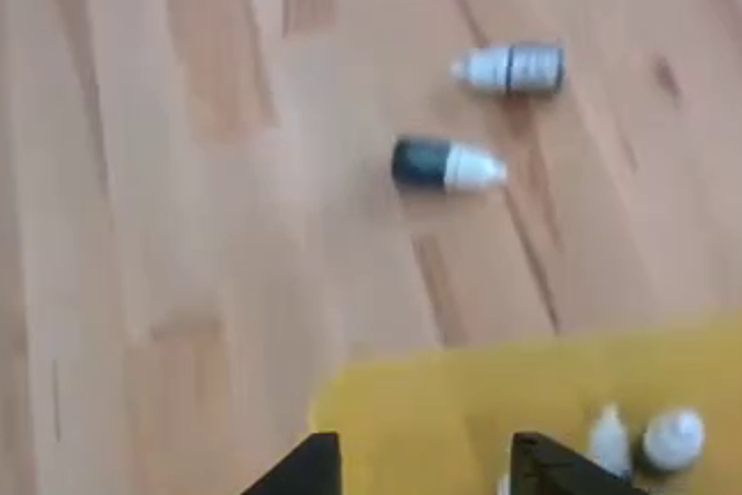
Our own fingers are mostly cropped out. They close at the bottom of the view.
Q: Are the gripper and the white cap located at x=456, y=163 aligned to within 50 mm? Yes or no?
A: Yes
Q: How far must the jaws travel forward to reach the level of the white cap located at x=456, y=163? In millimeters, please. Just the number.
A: 223
